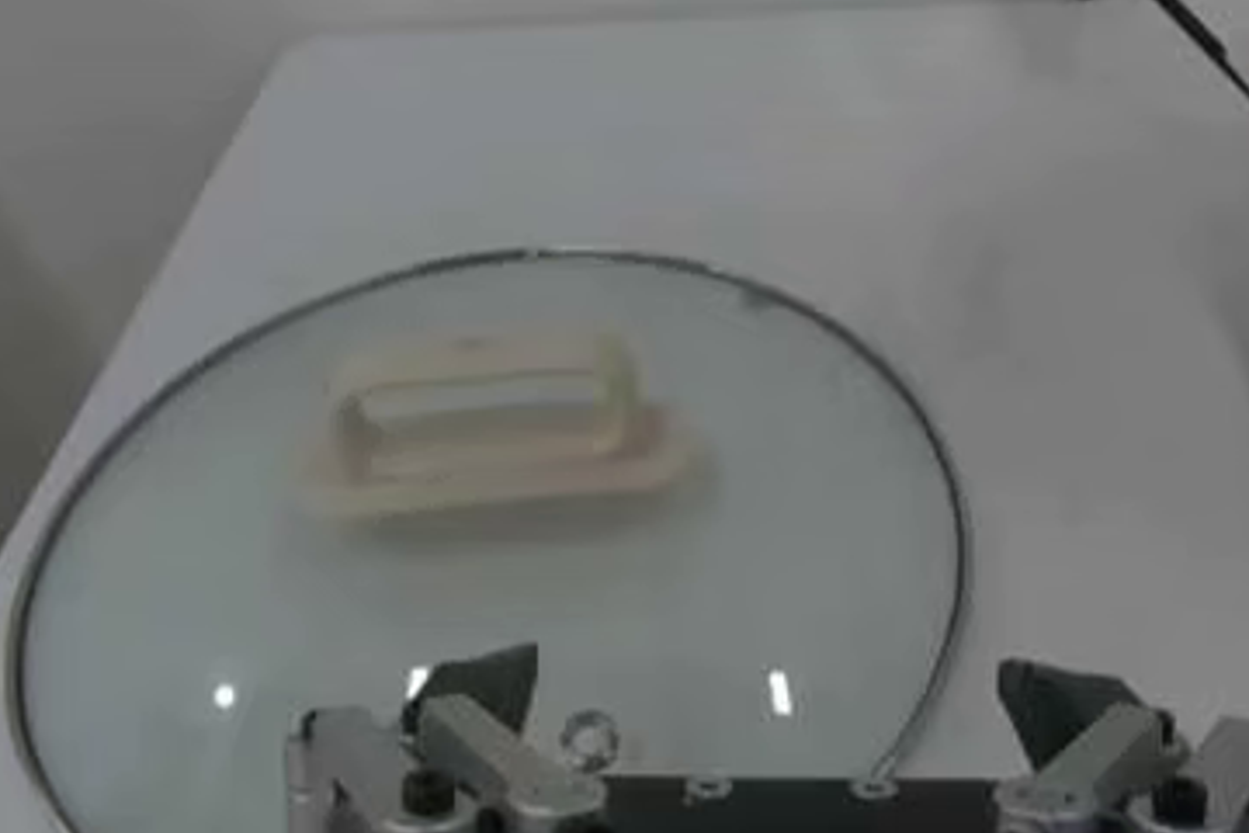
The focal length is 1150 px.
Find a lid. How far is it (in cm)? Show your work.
Pixel: (615, 470)
Edge pixels: (17, 732), (927, 424)
Apparent size = √((927 − 17)² + (732 − 424)²) = 961 px
Physical size ≈ 27.8 cm
Depth = focal length × physical size / apparent size = 1150 × 27.8 / 961 = 33.3 cm
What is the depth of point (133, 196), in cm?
67.3
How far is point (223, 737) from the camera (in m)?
0.29
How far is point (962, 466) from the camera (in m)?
0.37
